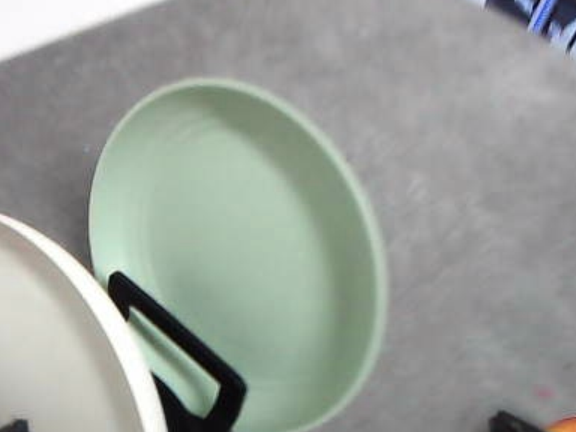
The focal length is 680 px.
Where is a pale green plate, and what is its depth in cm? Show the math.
Pixel: (228, 206)
Edge pixels: (128, 114), (365, 379)
Apparent size = √((365 - 128)² + (379 - 114)²) = 356 px
Actual size ≈ 19.1 cm
Distance from the camera = focal length · actual size / apparent size = 680 · 19.1 / 356 = 36.5 cm
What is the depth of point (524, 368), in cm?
49.2
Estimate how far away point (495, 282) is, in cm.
54.0
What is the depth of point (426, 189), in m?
0.595
